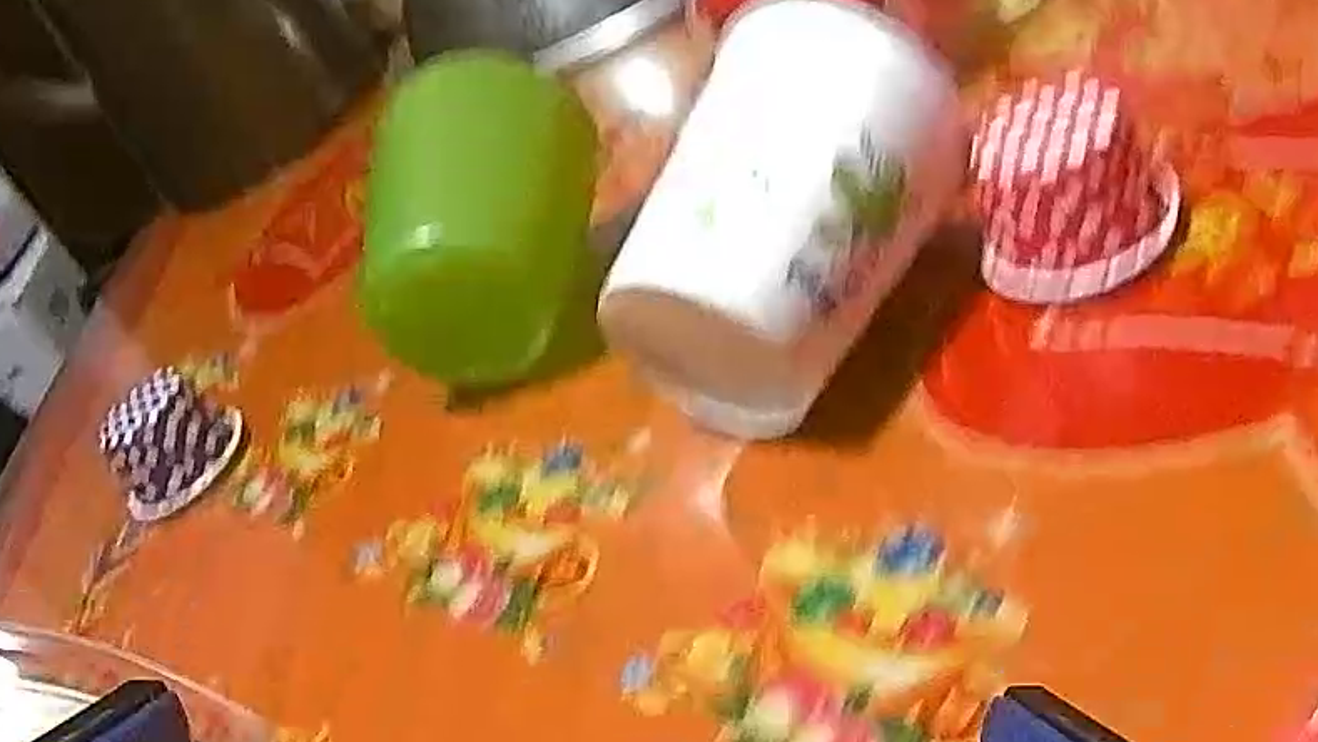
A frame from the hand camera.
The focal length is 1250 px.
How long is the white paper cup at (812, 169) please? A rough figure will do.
99 millimeters
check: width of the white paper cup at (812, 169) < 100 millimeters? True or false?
True
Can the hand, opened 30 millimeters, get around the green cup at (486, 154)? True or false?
False
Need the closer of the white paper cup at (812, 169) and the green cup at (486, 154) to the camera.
The white paper cup
